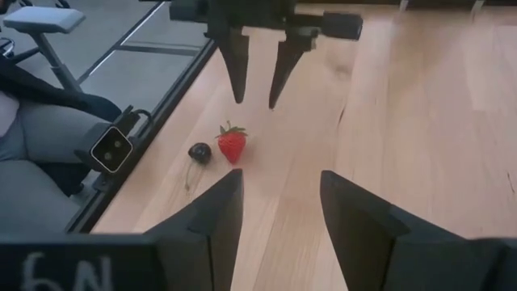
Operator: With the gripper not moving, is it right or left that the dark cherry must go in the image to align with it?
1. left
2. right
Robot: 2
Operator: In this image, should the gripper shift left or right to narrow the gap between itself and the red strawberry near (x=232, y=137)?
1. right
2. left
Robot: 2
